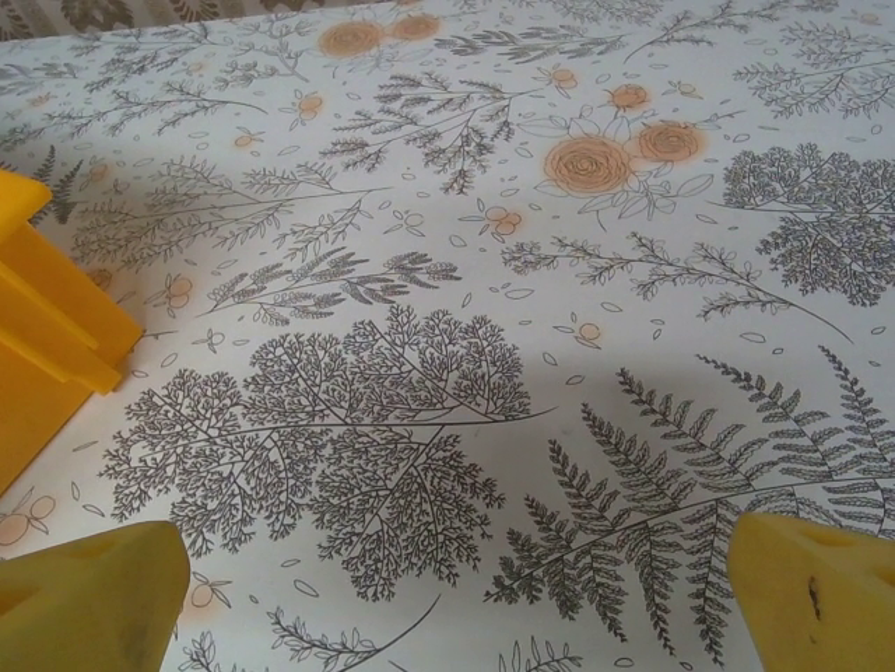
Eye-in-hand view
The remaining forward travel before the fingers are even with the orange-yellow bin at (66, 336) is 9.9 cm.
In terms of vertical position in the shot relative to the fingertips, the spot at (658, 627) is further down.
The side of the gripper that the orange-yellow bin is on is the left.
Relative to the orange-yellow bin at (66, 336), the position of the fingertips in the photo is lower.
